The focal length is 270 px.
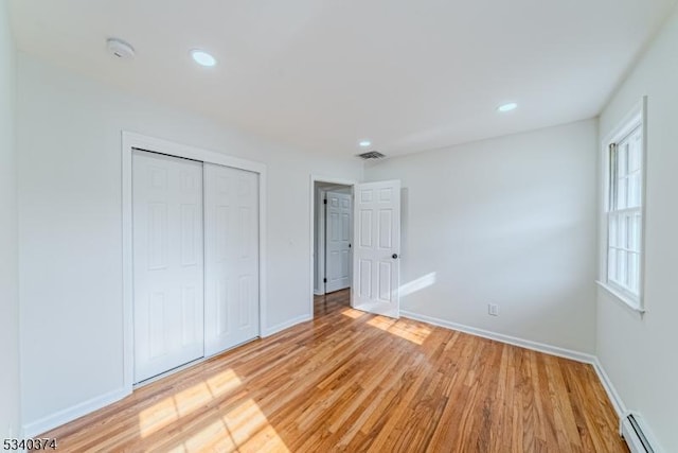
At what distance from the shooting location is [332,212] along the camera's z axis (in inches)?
206

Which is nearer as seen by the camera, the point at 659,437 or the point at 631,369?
the point at 659,437

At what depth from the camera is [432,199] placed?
3627 mm

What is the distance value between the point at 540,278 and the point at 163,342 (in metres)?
3.75

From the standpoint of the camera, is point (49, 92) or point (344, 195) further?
point (344, 195)

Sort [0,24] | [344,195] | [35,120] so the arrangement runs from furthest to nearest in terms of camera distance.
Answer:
[344,195] → [35,120] → [0,24]

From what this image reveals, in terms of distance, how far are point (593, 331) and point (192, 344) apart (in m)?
3.87

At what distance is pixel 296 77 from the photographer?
1.89m

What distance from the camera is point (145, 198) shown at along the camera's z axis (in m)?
2.23

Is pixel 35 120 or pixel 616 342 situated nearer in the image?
pixel 35 120

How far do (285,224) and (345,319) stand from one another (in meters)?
1.59

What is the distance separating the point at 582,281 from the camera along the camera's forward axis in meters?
2.65

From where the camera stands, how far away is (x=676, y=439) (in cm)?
124

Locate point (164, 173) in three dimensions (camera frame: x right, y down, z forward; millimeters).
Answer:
(-1521, -462, 2342)

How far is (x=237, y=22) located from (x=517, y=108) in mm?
2333

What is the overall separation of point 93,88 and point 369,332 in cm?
344

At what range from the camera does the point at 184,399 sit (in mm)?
2053

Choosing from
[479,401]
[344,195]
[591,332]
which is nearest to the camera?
[479,401]

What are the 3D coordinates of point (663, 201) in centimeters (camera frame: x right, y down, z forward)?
(175, -14, 144)

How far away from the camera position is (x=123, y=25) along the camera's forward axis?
141 centimetres

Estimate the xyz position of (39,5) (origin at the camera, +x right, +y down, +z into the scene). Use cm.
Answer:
(-144, -106, 129)

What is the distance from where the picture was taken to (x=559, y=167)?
9.05ft

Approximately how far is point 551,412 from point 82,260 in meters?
3.50
